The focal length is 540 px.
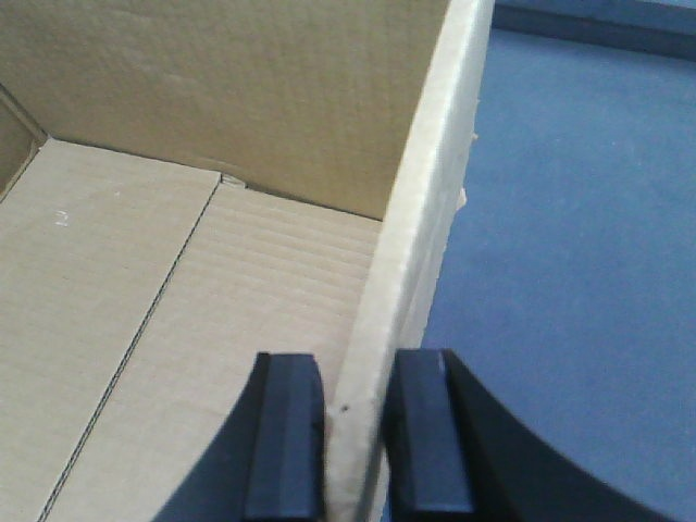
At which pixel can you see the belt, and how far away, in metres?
(564, 216), 0.608 metres

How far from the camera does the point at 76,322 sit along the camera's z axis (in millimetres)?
319

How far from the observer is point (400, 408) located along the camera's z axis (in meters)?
0.092

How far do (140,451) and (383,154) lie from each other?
0.200 meters

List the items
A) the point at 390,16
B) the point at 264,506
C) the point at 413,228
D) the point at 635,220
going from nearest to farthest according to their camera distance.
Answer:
the point at 264,506 → the point at 413,228 → the point at 390,16 → the point at 635,220

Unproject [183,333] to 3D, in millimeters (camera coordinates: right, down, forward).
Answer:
(-95, 52, 310)

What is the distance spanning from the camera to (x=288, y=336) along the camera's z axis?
302mm

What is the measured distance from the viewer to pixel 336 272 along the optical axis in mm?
330

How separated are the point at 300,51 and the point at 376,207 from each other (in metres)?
0.124

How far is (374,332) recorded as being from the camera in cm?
9.7

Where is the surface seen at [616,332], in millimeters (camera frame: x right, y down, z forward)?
(257, 86, 525)

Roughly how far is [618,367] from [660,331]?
0.060 meters

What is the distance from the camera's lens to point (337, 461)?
0.291 feet

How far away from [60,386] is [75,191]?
0.135 m

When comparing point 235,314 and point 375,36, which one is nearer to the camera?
point 375,36

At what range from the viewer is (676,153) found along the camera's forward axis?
2.157ft

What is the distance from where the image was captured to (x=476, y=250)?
0.540 metres

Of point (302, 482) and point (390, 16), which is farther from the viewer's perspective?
point (390, 16)
